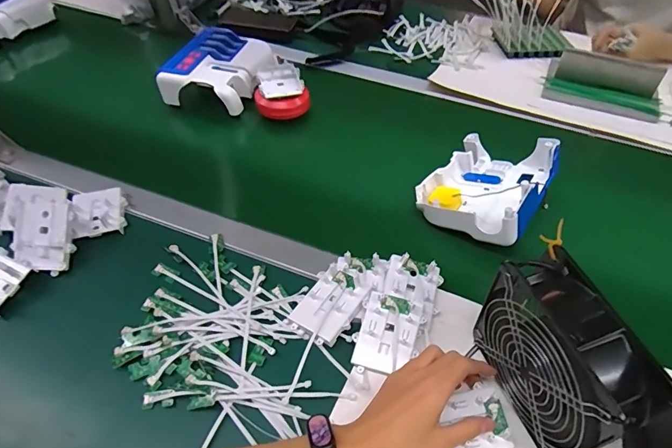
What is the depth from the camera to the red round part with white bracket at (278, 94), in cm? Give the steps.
Edges: (282, 61), (282, 120)
Actual size parallel to the image plane: about 10.1 cm
Size in pixels = 120 - 61 = 59 px
Focal length: about 420 px
Depth = focal length * actual size / size in pixels = 420 * 10.1 / 59 = 71.9 cm
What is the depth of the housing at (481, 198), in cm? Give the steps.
Edges: (415, 187), (548, 187)
Actual size parallel to the image plane: about 18.4 cm
Size in pixels = 548 - 415 = 133 px
Depth = focal length * actual size / size in pixels = 420 * 18.4 / 133 = 58.1 cm
